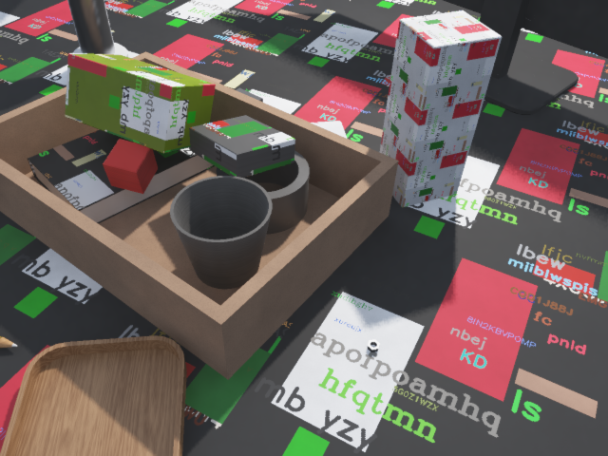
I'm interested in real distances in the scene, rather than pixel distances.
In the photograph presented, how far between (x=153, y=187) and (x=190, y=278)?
0.453ft

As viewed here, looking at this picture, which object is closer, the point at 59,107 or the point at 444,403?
the point at 444,403

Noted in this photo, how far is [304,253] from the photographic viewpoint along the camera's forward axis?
46.0cm

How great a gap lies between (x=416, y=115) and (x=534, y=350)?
244 millimetres

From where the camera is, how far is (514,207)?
0.617 meters

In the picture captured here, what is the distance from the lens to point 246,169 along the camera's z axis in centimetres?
52.6

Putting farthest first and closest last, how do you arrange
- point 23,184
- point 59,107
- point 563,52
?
point 563,52, point 59,107, point 23,184

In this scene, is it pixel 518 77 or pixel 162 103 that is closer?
pixel 162 103

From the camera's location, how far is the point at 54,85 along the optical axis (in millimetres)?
789

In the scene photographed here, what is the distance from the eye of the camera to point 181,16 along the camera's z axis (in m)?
0.981

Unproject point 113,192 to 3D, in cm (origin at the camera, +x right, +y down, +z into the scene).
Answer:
(-20.0, -3.7, 56.9)

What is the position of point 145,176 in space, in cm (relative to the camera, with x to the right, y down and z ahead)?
(-16.5, -5.4, 56.6)

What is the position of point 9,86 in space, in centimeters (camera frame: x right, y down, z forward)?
(-42.6, -20.4, 78.2)

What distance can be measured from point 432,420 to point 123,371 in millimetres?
253

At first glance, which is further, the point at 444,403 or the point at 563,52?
the point at 563,52

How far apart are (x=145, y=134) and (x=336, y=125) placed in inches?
10.81

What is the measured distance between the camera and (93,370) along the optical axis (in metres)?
0.446

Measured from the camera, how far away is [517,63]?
0.861 meters

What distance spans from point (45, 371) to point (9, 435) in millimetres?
62

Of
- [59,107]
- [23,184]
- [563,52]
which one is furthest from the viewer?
[563,52]

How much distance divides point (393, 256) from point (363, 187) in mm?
86

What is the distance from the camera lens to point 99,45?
0.764 metres

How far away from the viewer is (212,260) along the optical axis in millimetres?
475
